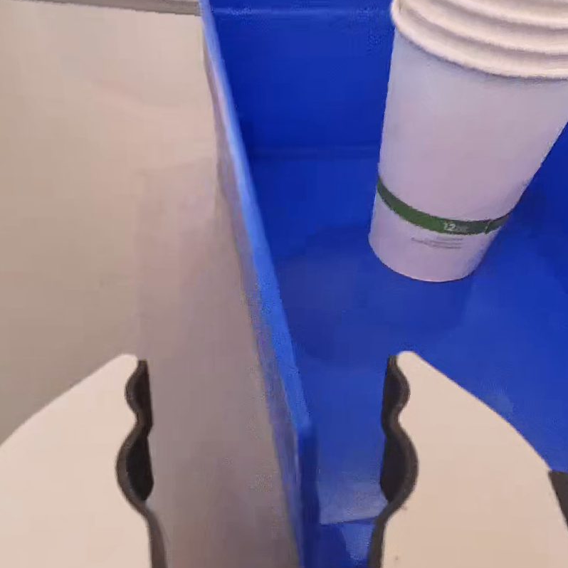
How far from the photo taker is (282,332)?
0.145 meters

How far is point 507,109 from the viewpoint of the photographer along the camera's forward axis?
0.239 meters

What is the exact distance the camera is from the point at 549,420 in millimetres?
250

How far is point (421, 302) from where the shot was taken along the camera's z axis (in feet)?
0.976

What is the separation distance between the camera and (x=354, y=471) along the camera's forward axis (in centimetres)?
22.1

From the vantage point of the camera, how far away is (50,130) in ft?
1.249

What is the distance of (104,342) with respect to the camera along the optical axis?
260 millimetres
